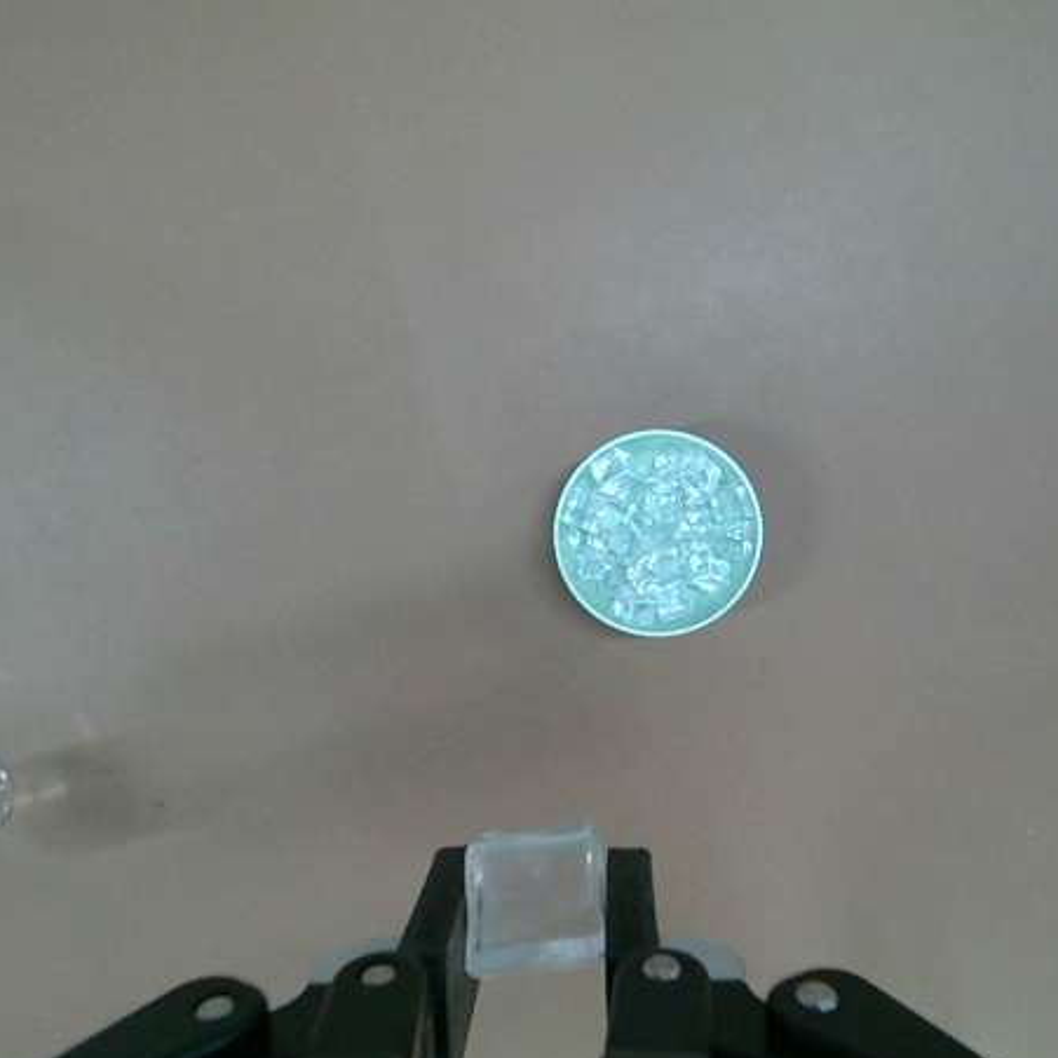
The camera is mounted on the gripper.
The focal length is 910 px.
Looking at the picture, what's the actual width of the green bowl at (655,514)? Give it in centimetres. 13 centimetres
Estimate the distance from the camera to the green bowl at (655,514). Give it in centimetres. 60 centimetres
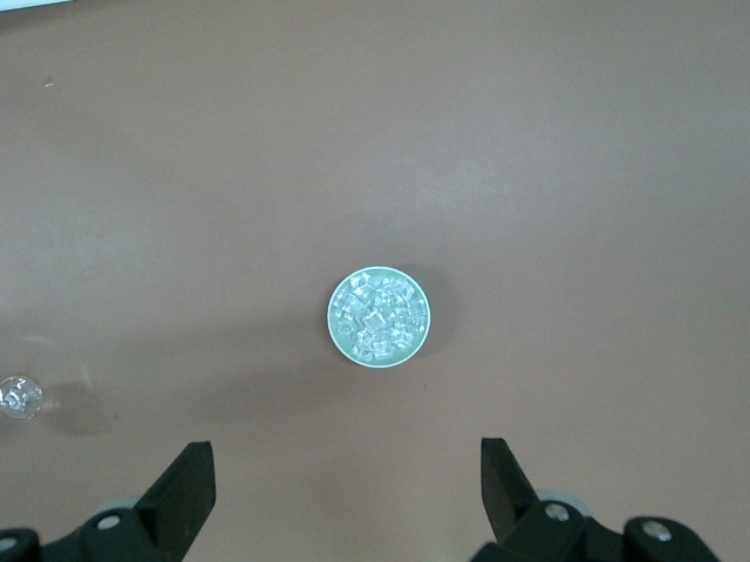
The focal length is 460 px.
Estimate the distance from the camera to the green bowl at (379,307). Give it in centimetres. 61 centimetres
